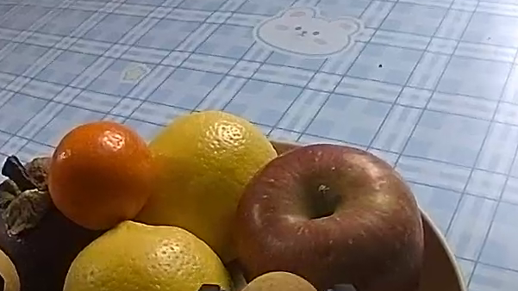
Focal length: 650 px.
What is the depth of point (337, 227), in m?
0.188
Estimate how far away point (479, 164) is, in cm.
27.6
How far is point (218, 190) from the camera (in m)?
0.226
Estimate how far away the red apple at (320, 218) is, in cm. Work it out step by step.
Physical size ≈ 5.9 cm
Edges: (244, 193), (422, 252)
Apparent size = sqrt((422 - 244)^2 + (252 - 193)^2) = 188 px
Distance from the camera = focal length * physical size / apparent size = 650 * 5.9 / 188 = 20.4 cm
